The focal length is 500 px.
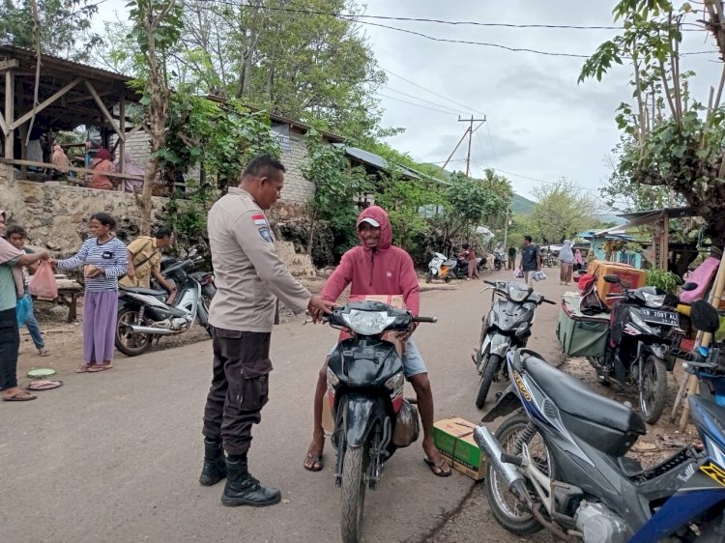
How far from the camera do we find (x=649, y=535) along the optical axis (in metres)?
2.02

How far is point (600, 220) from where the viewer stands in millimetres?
54438

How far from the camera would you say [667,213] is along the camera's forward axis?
7777 mm

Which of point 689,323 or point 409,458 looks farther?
point 689,323

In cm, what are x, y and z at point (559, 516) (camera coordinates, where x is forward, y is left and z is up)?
(235, -92, -115)

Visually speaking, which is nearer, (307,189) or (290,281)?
(290,281)

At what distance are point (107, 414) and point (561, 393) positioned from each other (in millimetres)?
3604

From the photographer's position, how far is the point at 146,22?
25.4 feet

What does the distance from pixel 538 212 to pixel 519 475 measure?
53345mm

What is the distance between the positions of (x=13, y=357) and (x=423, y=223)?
46.6ft

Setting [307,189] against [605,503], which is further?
[307,189]

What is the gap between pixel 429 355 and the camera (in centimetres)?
671

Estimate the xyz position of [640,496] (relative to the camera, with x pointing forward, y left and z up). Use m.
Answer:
(2.19, -1.21, -0.98)

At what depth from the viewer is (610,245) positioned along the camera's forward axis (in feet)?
42.0

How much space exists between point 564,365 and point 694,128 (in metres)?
3.16

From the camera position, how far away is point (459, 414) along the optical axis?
14.9 ft

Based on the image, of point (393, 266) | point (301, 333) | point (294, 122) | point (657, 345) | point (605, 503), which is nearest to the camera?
point (605, 503)

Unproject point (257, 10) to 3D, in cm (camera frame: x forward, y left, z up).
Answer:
(2236, 468, 1168)

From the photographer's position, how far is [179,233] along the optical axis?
33.7 ft

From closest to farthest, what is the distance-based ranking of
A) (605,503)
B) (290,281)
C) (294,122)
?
(605,503), (290,281), (294,122)

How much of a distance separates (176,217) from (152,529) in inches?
325

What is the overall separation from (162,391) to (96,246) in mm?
1806

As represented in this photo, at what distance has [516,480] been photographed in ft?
8.41
